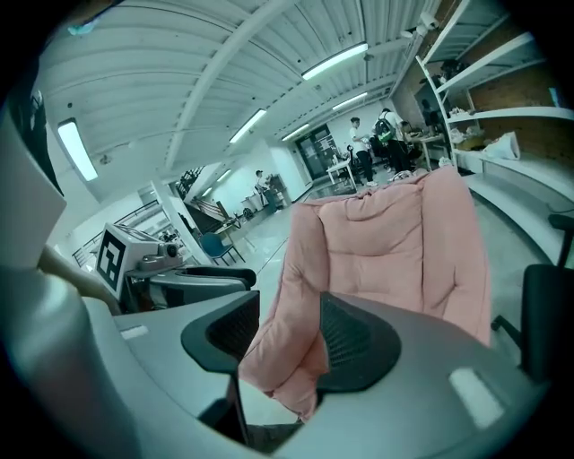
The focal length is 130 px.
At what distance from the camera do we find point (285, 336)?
0.372 m

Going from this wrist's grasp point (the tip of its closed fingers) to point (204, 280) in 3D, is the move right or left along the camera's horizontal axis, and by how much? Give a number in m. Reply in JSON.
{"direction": "left", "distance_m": 0.070}

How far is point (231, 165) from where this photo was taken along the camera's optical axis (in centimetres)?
477.0

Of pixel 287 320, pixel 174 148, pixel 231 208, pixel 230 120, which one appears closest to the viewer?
pixel 287 320

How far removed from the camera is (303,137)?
5.058 metres

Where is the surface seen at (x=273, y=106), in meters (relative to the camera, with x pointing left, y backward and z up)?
(0.387, -2.715, 3.019)

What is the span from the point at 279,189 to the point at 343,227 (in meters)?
4.696

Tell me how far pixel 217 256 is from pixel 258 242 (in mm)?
1082

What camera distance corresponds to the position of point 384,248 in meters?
0.399

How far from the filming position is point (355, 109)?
3.890 m

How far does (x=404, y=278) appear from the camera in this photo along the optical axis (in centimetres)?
34.4

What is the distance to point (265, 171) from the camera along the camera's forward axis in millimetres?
4747

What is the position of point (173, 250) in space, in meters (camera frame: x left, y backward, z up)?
(0.163, -0.158, -0.033)

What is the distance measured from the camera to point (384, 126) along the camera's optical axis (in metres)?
1.799

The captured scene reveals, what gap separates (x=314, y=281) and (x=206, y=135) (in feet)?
12.552

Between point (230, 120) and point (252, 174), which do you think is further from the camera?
point (252, 174)

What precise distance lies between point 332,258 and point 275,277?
1.311m

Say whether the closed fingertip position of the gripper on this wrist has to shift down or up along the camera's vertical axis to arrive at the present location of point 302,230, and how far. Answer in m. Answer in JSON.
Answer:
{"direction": "up", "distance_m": 0.039}

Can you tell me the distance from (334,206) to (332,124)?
5852 mm

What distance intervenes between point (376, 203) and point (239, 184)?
541.2 cm

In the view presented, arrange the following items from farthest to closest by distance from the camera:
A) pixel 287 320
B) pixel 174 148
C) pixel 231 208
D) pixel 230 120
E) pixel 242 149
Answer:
1. pixel 231 208
2. pixel 242 149
3. pixel 230 120
4. pixel 174 148
5. pixel 287 320

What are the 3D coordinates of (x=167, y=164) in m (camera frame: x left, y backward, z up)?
(2.997, -2.518, 1.555)

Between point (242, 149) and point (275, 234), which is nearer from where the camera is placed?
point (275, 234)

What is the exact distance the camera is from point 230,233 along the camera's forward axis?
8.863 feet

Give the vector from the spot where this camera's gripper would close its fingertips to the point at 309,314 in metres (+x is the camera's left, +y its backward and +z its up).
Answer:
(-0.085, -0.338, -0.265)

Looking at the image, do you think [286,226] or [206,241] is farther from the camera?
[286,226]

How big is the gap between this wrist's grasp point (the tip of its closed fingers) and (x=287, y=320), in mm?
403
